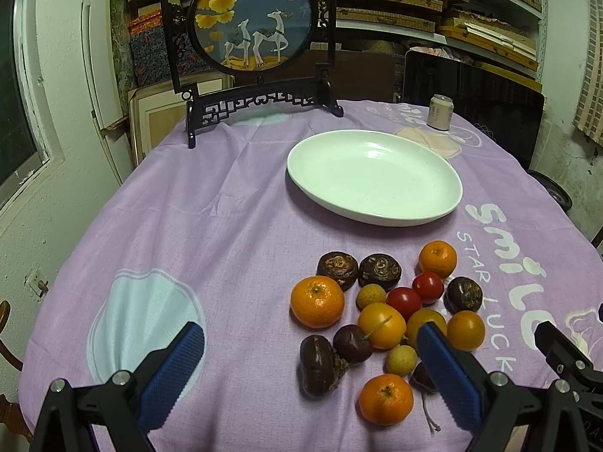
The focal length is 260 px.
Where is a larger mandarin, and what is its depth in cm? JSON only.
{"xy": [317, 301], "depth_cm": 20.2}
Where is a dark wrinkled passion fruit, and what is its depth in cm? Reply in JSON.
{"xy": [319, 365], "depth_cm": 15.7}
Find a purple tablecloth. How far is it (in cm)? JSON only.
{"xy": [223, 233], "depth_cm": 29.6}
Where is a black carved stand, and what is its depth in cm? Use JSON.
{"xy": [258, 54], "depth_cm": 47.4}
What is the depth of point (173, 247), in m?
0.277
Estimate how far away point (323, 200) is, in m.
0.284
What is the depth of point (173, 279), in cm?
24.4
